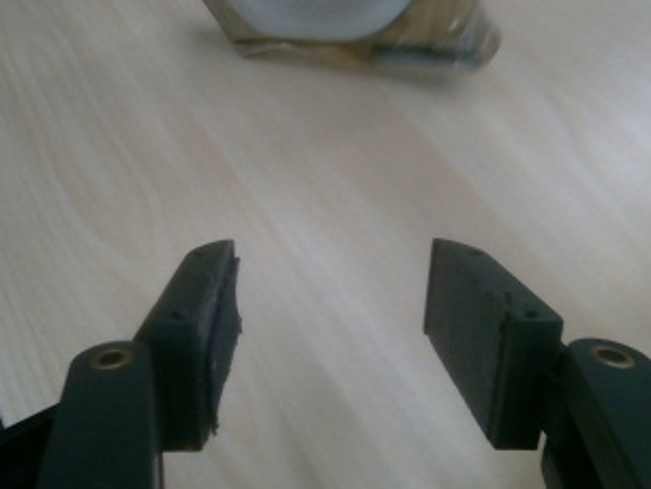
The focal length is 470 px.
Between the surface at (574, 202) and the surface at (508, 284), the lens is nearest to the surface at (508, 284).
In the real scene, the surface at (574, 202) and the surface at (508, 284) are separated by 5.8 inches, point to point.
From the surface at (330, 395) to the surface at (412, 421) it is 1.1 inches.
